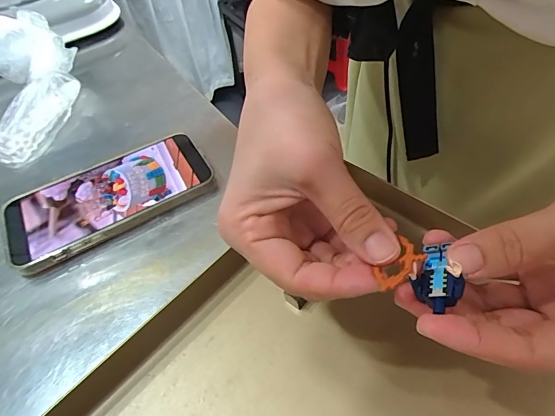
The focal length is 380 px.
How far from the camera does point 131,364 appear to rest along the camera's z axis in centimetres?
23.6

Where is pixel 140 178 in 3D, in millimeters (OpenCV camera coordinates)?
(-116, -25, 342)

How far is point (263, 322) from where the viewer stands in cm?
25.3

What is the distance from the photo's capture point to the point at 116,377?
231mm

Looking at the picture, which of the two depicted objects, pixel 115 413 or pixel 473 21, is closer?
pixel 115 413

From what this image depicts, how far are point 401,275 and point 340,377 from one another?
0.101 meters

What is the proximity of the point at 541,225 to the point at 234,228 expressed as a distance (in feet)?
0.407

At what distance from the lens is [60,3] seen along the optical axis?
50.4 cm

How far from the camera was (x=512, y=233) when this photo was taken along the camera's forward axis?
14.2 centimetres

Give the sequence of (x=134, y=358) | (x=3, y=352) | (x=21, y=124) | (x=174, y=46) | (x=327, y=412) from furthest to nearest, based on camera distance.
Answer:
(x=174, y=46)
(x=21, y=124)
(x=3, y=352)
(x=134, y=358)
(x=327, y=412)

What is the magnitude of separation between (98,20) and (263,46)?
41.1cm

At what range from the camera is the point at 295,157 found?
0.165 m

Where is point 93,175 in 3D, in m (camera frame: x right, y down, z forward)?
(-0.157, -0.028, 0.348)

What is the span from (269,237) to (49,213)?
9.17 inches

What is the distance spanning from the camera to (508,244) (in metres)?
0.142

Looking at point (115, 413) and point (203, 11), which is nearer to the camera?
point (115, 413)

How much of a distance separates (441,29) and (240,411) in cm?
30.4

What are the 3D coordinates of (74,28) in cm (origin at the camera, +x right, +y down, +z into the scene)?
(-24.4, -21.8, 49.2)

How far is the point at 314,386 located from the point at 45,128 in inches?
14.28

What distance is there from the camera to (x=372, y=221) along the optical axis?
162 millimetres

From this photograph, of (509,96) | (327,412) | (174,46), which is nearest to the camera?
(327,412)

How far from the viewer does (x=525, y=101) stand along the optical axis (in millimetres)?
301

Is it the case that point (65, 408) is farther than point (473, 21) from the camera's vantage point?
No
